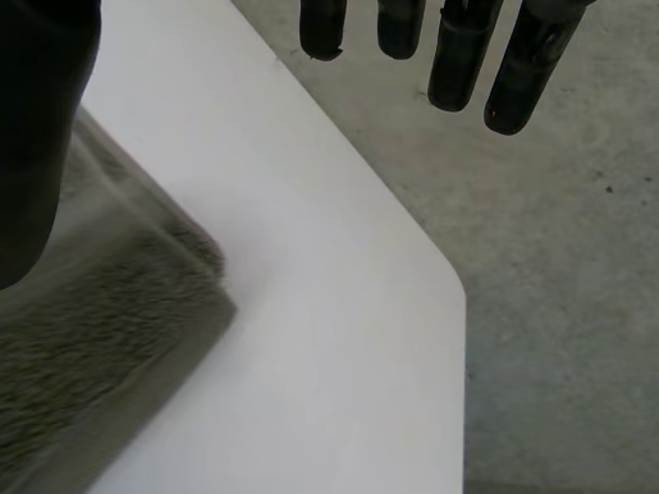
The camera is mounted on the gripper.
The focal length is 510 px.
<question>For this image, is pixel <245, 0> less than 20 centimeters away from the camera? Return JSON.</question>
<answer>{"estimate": false}</answer>
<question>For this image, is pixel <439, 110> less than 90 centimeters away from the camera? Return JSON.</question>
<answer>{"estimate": true}</answer>
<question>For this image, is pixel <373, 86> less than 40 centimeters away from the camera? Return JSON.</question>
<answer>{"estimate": false}</answer>
